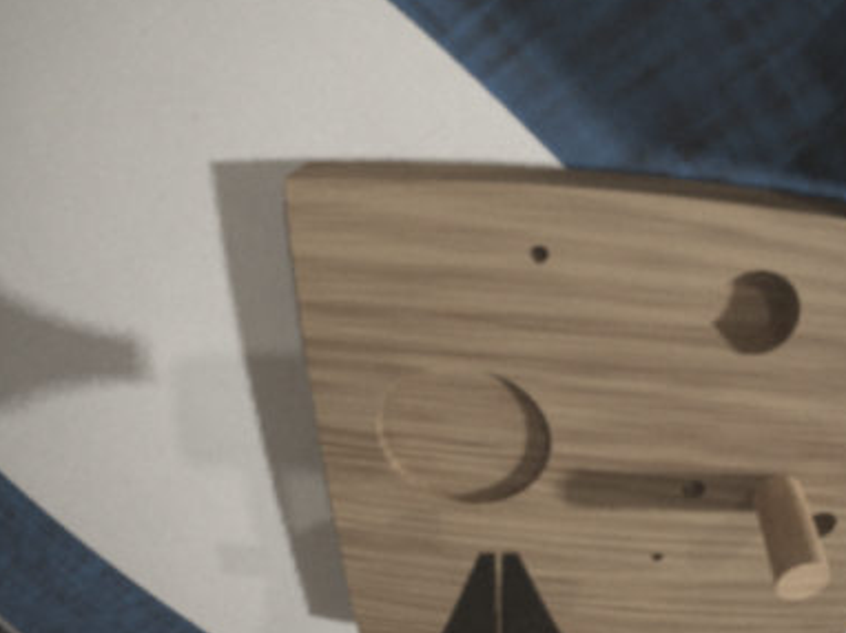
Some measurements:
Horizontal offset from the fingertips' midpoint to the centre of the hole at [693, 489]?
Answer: 60 mm
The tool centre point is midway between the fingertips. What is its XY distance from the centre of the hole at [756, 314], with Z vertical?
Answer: 73 mm
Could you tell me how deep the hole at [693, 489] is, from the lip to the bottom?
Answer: 5 mm
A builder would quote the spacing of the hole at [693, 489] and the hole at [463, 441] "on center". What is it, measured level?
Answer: 73 mm
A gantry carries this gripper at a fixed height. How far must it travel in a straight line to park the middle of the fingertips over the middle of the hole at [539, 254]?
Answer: 52 mm
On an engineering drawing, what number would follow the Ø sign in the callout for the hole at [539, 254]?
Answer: 5 mm
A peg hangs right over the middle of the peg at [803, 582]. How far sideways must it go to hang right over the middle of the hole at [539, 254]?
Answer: 109 mm
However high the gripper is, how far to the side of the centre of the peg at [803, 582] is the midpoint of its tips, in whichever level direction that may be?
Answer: 87 mm
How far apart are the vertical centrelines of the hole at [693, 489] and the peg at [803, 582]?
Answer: 28 mm
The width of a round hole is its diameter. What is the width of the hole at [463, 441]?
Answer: 53 mm
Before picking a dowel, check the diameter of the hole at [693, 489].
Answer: 8 mm
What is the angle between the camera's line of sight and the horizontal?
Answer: 60 degrees
